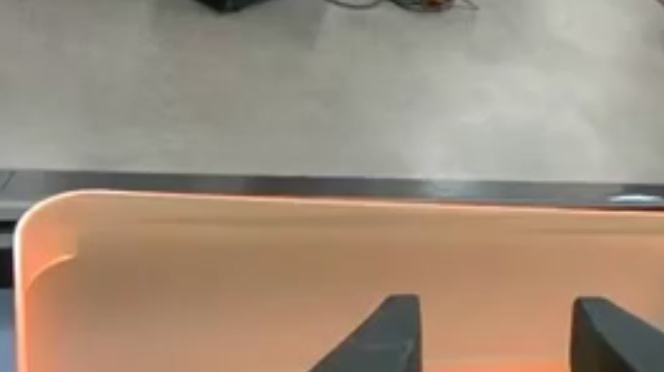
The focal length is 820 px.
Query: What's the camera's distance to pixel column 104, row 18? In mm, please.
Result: ~2157 millimetres
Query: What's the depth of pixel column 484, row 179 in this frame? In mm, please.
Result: ~2039 millimetres
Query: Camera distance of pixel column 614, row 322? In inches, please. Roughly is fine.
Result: ~4 inches
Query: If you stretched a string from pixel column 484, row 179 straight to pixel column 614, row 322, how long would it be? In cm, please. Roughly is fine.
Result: ~198 centimetres
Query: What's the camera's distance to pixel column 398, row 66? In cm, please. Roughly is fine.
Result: ~241 centimetres
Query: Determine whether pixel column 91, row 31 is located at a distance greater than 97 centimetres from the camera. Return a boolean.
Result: True
